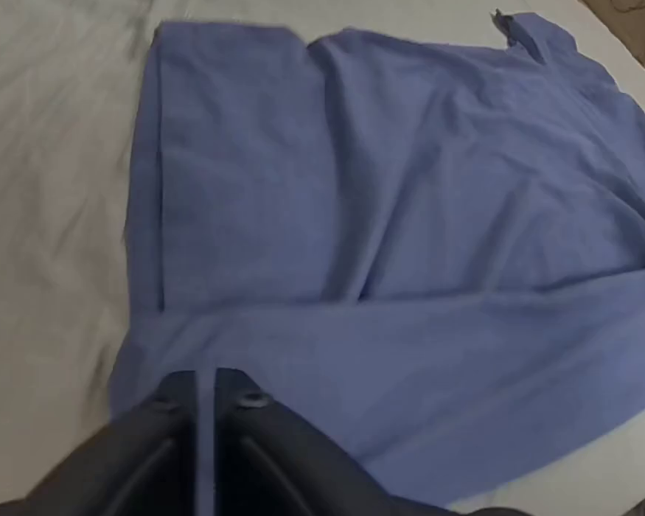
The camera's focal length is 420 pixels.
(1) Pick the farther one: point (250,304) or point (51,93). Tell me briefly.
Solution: Depth comparison of point (250,304) and point (51,93): the farther is point (51,93).
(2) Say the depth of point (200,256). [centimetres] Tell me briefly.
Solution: From the viewpoint of this photo, point (200,256) is 21.0 centimeters away.
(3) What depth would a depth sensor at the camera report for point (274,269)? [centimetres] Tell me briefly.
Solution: Relative to the camera, point (274,269) sits at a depth of 21.7 centimeters.
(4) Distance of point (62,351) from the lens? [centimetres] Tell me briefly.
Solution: Point (62,351) appears at a camera distance of 17.3 centimeters.
